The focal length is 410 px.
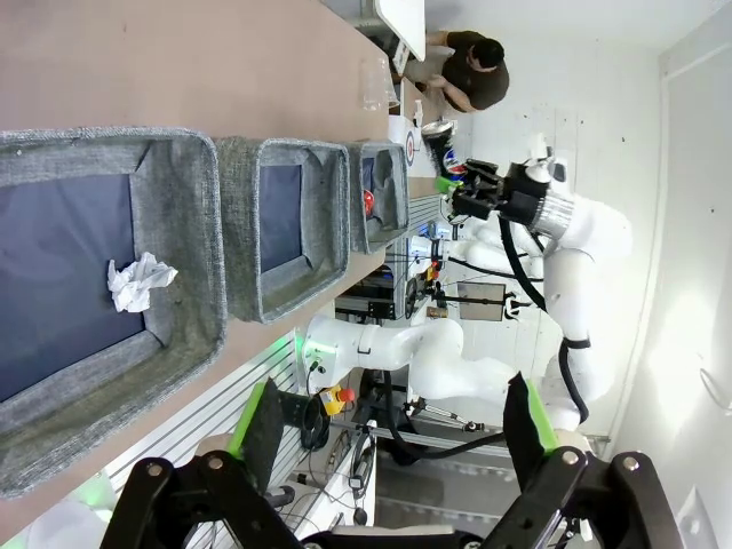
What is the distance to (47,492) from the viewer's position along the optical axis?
0.261 metres

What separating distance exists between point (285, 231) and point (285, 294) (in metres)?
0.108

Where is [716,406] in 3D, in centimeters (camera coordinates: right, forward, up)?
(206.7, 174.8, -74.9)

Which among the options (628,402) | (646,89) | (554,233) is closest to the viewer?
(554,233)

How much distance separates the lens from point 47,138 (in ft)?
0.624

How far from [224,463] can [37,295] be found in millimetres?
291

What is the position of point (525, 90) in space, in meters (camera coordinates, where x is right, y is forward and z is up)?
(1.327, 3.083, 1.597)

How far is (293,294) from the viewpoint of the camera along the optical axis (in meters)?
0.602

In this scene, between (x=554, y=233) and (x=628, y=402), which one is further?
(x=628, y=402)

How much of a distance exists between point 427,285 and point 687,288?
76.68 inches

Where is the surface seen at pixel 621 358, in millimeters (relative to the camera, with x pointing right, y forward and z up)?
(2314, 3260, -713)

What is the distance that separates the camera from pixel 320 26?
0.667m

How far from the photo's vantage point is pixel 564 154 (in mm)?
3100

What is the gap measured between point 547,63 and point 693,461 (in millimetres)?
3209

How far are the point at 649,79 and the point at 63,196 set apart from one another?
3854 millimetres

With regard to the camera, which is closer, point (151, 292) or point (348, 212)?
point (151, 292)

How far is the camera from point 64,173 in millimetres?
273

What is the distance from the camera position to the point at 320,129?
2.382 feet

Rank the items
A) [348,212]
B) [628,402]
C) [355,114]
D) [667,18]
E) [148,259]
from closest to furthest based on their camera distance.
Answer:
[148,259] < [348,212] < [355,114] < [667,18] < [628,402]

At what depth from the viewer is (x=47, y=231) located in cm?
26.6

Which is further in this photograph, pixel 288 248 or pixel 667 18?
pixel 667 18

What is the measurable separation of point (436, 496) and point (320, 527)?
2451mm

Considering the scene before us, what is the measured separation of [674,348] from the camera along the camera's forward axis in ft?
8.079
